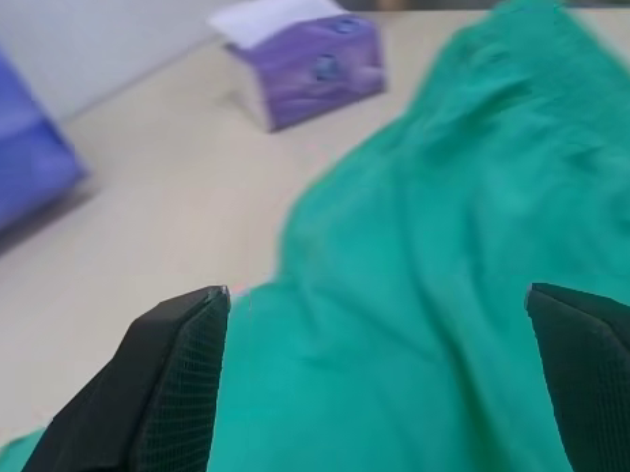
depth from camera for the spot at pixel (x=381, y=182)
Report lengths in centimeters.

Maybe 23.3 cm.

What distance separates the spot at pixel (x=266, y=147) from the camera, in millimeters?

Somewhere near 447 mm.

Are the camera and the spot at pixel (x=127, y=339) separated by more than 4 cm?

Yes.

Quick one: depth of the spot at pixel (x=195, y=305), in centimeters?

8.9 cm, roughly.

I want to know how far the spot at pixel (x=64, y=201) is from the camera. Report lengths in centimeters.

About 43.4 cm.

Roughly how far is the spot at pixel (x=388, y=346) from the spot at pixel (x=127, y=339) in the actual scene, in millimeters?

Somewhere around 126 mm.

